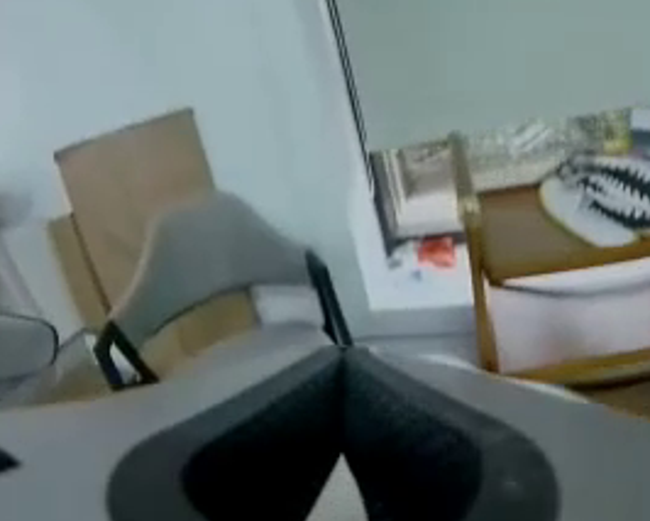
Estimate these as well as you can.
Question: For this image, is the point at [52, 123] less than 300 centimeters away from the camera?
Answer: Yes

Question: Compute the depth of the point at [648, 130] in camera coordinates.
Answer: 42.7 centimeters

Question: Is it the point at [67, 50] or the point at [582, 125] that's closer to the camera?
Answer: The point at [582, 125]

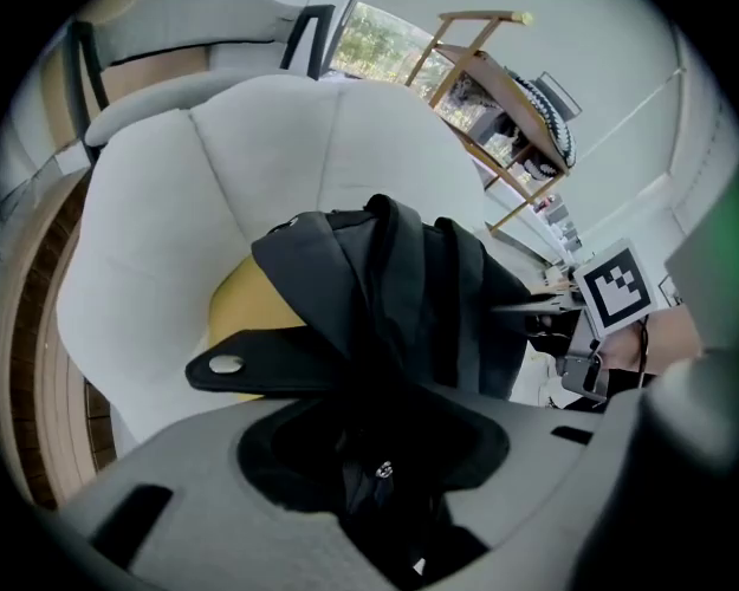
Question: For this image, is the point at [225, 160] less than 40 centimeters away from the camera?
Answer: Yes

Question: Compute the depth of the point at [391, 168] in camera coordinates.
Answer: 32.5 centimeters

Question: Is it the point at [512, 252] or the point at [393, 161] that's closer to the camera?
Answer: The point at [393, 161]

